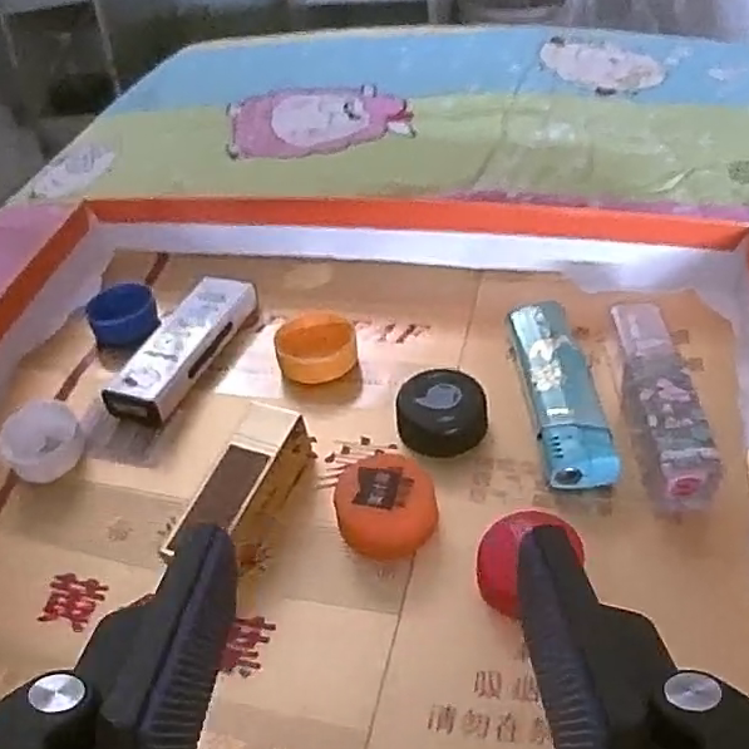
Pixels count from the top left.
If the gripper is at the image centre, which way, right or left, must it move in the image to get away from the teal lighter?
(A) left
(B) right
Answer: (A) left
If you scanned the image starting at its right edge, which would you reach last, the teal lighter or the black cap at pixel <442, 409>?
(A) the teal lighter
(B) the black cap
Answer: (B) the black cap
